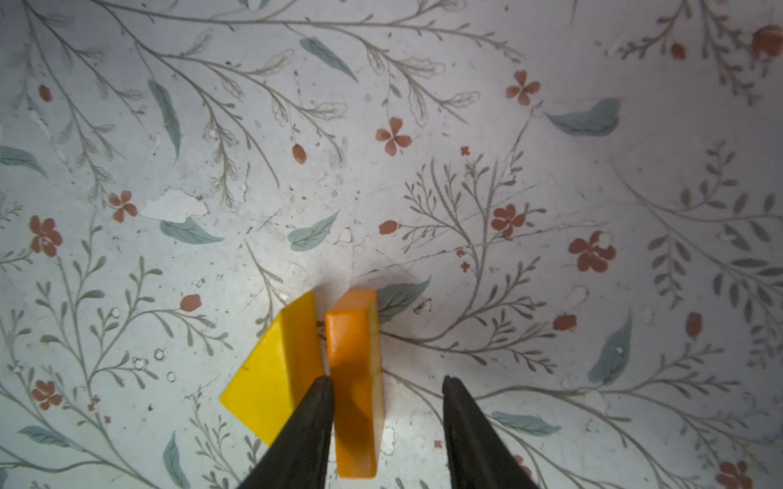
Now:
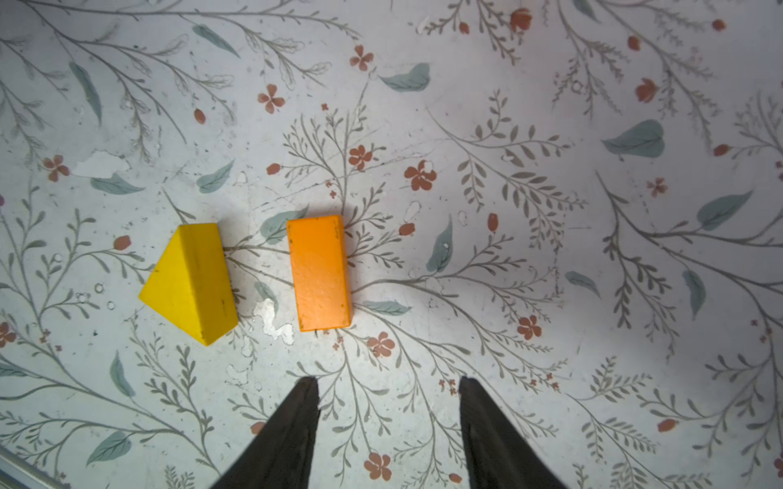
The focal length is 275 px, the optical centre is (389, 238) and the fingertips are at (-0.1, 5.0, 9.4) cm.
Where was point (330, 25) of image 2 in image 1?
[482, 42]
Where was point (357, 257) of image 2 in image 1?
[491, 352]
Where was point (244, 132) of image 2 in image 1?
[355, 177]
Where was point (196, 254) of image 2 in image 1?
[295, 347]
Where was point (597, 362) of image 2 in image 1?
out of view
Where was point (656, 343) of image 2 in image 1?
out of view
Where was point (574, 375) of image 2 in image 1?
out of view
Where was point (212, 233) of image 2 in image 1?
[308, 308]
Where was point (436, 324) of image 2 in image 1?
[595, 455]
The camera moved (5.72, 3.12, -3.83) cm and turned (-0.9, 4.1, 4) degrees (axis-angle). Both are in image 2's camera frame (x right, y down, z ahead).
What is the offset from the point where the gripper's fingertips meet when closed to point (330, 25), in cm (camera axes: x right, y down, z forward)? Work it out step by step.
Match in image 1: (482, 42)
Lens distortion: small
Without the rotation = (482, 42) rotated by (0.9, -4.1, -4) degrees = (448, 34)
Shift in x = 448 − 330 = 118 px
Pixels from centre = 448 − 389 = 59 px
Depth = (focal length × move right − pixels from centre × move ahead) / shift = (275 × 5.72 − 59 × (-3.83)) / 118 = (1573 − (-225.97)) / 118 = 1798.97 / 118 = 15.2 cm
Right of the camera ≈ -3.3 cm
Down from the camera ≈ -11.1 cm
From the fingertips = (right, down, depth) − fingertips = (-3.3, -11.1, 15.2) − (-0.1, 5.0, 9.4) = (-3.2, -16.1, 5.8) cm
Between the fingers? no
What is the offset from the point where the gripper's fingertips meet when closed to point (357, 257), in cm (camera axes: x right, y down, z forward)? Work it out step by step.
Match in image 1: (491, 352)
Lens distortion: small
Without the rotation = (491, 352) rotated by (0.9, -4.1, -4) degrees = (476, 338)
Shift in x = 476 − 357 = 119 px
Pixels from centre = 476 − 389 = 87 px
Depth = (focal length × move right − pixels from centre × move ahead) / shift = (275 × 5.72 − 87 × (-3.83)) / 119 = (1573 − (-333.21)) / 119 = 1906.21 / 119 = 16.0 cm
Right of the camera = (x − centre x) × depth / focal length = (357 − 389) × 16.0 / 275 = -1.9 cm
Down from the camera = (y − centre y) × depth / focal length = (257 − 238) × 16.0 / 275 = 1.1 cm
From the fingertips = (right, down, depth) − fingertips = (-1.9, 1.1, 16.0) − (-0.1, 5.0, 9.4) = (-1.8, -3.9, 6.6) cm
Between the fingers? no
